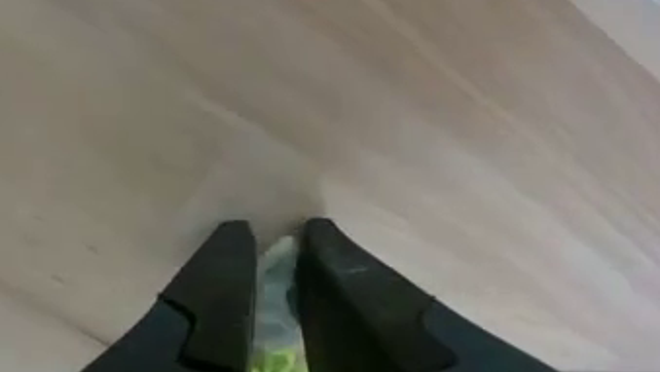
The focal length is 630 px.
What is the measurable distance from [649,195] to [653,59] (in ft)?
0.084

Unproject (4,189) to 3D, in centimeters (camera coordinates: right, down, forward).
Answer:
(-5.1, 0.1, 9.3)

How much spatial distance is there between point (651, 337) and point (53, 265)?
115 millimetres

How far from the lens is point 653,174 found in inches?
4.66

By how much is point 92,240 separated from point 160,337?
42mm

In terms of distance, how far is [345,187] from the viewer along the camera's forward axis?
0.349ft

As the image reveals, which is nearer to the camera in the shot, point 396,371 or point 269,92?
point 396,371

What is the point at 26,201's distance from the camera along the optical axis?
0.095 meters

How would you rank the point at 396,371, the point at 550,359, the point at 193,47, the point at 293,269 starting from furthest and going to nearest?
the point at 550,359, the point at 293,269, the point at 193,47, the point at 396,371

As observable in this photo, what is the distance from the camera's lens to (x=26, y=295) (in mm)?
103

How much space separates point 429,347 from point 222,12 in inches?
2.06

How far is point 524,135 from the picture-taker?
109 millimetres

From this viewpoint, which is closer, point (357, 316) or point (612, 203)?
point (357, 316)

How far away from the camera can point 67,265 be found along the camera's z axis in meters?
0.102

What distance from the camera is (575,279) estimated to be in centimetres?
12.6

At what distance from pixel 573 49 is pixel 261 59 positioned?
49mm

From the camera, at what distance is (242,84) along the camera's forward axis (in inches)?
3.70

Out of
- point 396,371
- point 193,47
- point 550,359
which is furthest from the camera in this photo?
point 550,359

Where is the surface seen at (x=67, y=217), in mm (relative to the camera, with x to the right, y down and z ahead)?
(-42, 5, 98)

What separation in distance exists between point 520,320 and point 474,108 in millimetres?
46

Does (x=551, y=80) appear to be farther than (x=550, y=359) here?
No

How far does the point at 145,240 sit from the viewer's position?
0.103m

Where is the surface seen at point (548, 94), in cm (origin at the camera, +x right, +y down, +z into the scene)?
(3.4, -1.5, 10.7)
